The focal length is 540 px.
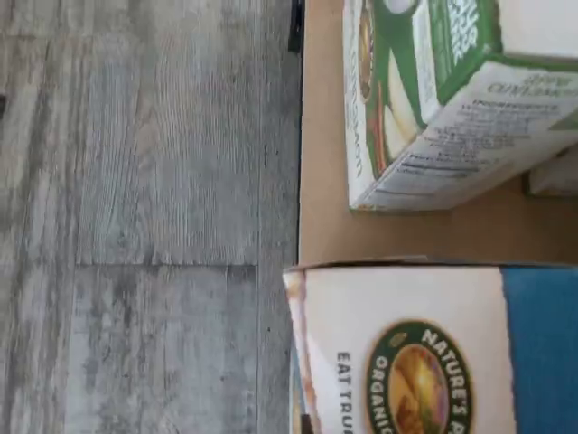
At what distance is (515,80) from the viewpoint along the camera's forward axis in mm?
143

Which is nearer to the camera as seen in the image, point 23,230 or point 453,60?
point 453,60

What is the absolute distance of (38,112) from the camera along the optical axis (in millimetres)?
420

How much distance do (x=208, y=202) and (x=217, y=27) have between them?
14.3 cm

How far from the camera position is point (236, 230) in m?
0.41

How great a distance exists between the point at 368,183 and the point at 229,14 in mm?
242

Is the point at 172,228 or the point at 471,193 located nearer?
the point at 471,193

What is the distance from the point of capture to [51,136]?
417mm

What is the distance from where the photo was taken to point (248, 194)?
413 millimetres

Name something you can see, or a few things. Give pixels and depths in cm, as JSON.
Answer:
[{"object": "green-fronted box", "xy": [433, 90], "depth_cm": 16.8}]

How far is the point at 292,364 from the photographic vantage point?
391 millimetres

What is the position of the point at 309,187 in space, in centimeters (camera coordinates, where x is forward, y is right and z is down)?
(33.5, 0.8, -2.4)

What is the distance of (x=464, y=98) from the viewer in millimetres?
156

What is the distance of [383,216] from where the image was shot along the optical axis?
0.33 metres

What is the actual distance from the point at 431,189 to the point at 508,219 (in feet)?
0.31

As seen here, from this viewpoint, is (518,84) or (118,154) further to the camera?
(118,154)

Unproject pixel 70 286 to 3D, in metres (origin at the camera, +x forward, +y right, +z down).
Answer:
(0.397, -0.164, 0.043)

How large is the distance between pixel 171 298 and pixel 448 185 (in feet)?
0.74
